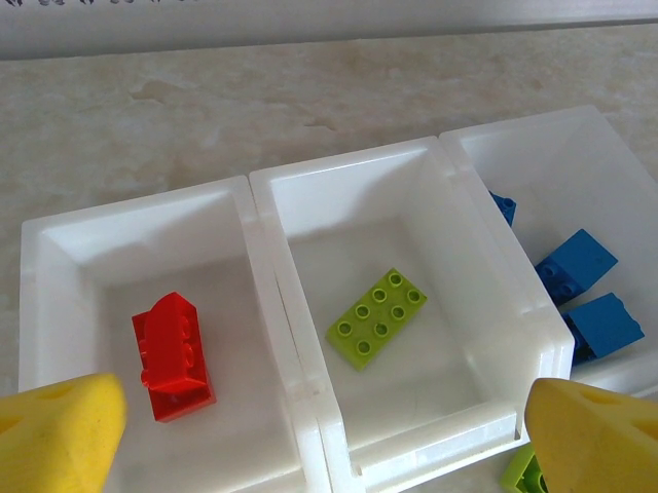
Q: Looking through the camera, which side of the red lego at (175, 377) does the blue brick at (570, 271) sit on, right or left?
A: right
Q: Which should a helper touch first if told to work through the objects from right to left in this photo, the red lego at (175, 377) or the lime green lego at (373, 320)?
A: the lime green lego
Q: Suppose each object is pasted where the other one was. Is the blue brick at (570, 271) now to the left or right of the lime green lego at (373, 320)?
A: left
